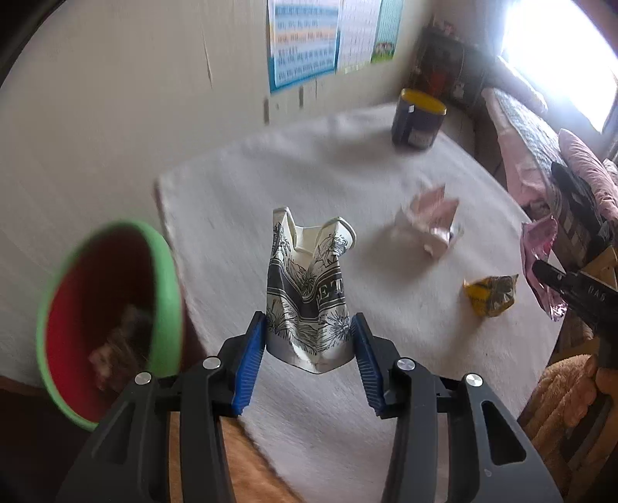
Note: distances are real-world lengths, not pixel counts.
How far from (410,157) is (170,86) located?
1.529 ft

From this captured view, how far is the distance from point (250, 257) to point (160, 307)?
10.1cm

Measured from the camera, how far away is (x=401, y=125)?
1.068ft

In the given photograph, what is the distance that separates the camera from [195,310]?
0.20 metres

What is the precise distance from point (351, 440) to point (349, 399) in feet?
0.12

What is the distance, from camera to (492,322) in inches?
8.05

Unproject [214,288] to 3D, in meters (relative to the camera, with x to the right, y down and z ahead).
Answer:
(-0.090, 0.026, 0.210)

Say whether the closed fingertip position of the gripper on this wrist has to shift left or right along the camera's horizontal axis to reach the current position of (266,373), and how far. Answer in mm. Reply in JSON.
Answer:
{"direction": "left", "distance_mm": 35}

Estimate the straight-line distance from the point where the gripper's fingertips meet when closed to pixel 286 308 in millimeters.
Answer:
28

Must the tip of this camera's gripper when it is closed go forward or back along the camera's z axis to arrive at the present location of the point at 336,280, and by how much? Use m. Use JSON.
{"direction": "back", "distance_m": 0.020}

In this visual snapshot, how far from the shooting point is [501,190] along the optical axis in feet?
1.07

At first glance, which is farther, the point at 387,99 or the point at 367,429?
the point at 387,99

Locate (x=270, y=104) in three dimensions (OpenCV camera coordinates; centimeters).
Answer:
(-11.5, -46.0, 58.3)

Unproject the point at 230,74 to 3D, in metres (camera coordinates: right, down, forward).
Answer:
(-0.186, -0.433, 0.403)

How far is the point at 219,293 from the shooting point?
20.8 cm

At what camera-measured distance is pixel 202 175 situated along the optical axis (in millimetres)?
289

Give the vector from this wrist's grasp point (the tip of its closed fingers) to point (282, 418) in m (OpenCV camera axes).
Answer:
(-0.022, 0.090, 0.027)

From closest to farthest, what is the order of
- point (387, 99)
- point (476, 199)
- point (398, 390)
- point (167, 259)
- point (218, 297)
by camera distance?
1. point (398, 390)
2. point (167, 259)
3. point (218, 297)
4. point (476, 199)
5. point (387, 99)

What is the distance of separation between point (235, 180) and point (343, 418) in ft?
0.96

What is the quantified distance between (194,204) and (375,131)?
317 mm

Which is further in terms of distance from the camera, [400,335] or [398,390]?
[400,335]

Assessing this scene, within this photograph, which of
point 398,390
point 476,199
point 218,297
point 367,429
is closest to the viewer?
point 398,390

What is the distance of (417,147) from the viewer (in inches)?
13.77

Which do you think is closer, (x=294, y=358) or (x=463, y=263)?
(x=294, y=358)

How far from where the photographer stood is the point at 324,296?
0.366ft

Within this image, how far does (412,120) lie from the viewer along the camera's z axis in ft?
1.01

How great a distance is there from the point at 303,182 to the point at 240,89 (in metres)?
0.41
